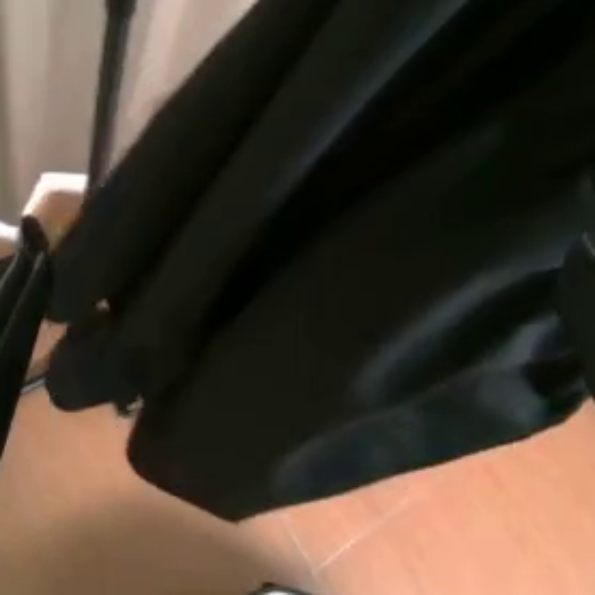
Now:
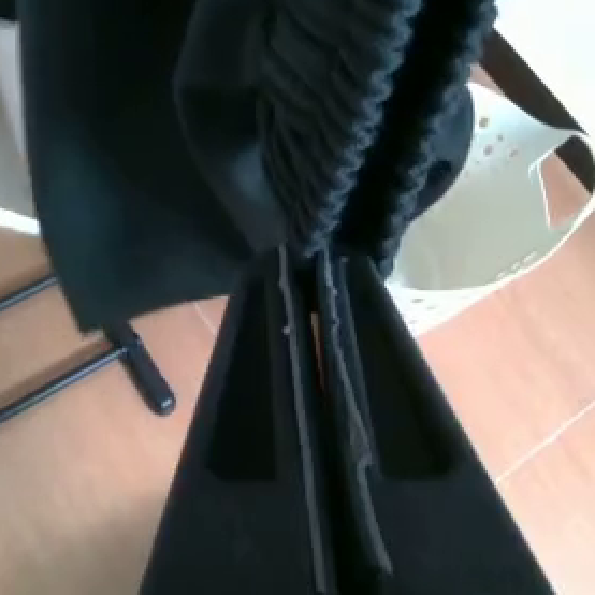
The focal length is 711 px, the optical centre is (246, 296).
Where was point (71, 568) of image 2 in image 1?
[37, 559]
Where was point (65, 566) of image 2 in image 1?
[31, 557]
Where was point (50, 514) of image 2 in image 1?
[18, 508]
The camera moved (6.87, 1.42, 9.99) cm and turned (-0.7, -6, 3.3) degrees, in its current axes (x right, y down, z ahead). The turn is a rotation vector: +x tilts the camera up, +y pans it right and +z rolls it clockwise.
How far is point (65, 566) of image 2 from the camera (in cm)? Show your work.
Match in image 1: (31, 557)
Lens distortion: small
Without the rotation = (31, 557) rotated by (0.7, 6, -3.3) degrees = (125, 550)
Disparity in x = 125 - 65 = 60 px
Pixels from centre = 125 - 246 = -121 px
Depth = (focal length · move right - pixels from centre · move ahead) / disparity = (711 · 6.87 - (-121) · 9.99) / 60 = (4884.57 - (-1208.79)) / 60 = 6093.36 / 60 = 101.6 cm
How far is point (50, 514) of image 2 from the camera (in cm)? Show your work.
Match in image 1: (18, 508)
Lens distortion: small
Without the rotation = (18, 508) rotated by (0.7, 6, -3.3) degrees = (110, 503)
Disparity in x = 110 - 50 = 60 px
Pixels from centre = 110 - 246 = -136 px
Depth = (focal length · move right - pixels from centre · move ahead) / disparity = (711 · 6.87 - (-136) · 9.99) / 60 = (4884.57 - (-1358.64)) / 60 = 6243.21 / 60 = 104.1 cm
